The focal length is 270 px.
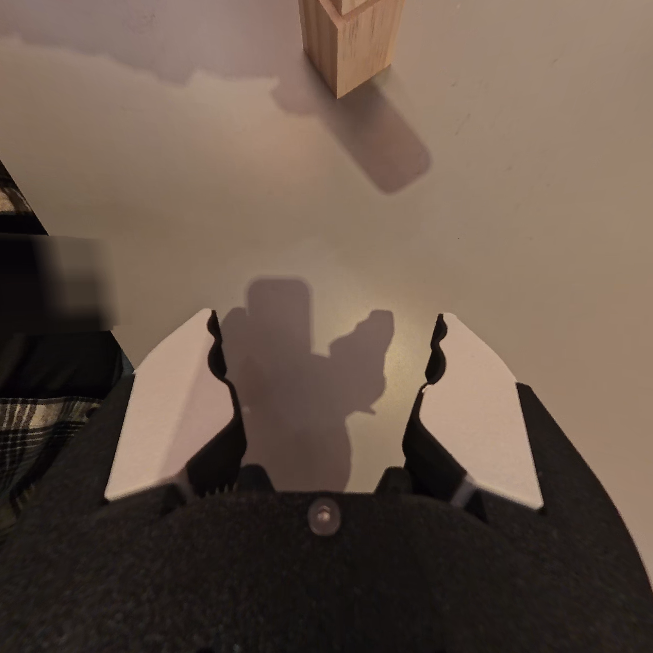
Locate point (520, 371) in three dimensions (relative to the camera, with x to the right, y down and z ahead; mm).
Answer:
(148, 35, 209)

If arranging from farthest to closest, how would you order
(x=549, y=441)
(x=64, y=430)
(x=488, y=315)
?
(x=64, y=430), (x=488, y=315), (x=549, y=441)

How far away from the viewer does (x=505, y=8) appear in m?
0.213

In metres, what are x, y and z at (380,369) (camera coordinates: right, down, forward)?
(0.042, 0.034, 0.213)

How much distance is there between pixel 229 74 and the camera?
0.220 metres

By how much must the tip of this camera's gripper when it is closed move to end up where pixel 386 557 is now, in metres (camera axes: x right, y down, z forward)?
(0.010, 0.046, -0.099)

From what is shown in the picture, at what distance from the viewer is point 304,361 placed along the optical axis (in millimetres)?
215

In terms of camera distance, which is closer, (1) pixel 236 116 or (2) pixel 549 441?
(2) pixel 549 441

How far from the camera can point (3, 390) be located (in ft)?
0.784

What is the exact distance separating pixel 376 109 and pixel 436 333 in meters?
0.200

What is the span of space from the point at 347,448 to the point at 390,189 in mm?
205

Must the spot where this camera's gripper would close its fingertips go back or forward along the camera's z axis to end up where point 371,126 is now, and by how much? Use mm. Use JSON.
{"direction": "forward", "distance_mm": 72}

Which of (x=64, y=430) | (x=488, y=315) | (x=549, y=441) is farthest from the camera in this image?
(x=64, y=430)

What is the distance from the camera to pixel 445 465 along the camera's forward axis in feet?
0.207

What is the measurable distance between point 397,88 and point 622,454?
0.328 meters

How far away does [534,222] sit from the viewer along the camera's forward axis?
0.211 m

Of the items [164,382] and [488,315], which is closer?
[164,382]

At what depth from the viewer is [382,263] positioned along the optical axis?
214 mm

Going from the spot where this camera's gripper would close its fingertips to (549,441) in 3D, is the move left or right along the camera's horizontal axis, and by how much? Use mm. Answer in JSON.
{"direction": "right", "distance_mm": 54}

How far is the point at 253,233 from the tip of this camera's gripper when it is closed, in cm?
11.4

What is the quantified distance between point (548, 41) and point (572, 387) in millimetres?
267

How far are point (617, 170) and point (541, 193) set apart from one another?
0.193ft

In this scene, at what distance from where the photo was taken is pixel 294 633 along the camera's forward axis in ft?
0.122

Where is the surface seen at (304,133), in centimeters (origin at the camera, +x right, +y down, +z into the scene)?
(-1.7, -15.3, 21.8)

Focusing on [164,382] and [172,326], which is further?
[172,326]

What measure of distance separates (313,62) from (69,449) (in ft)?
0.943

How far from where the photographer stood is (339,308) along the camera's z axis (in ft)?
0.704
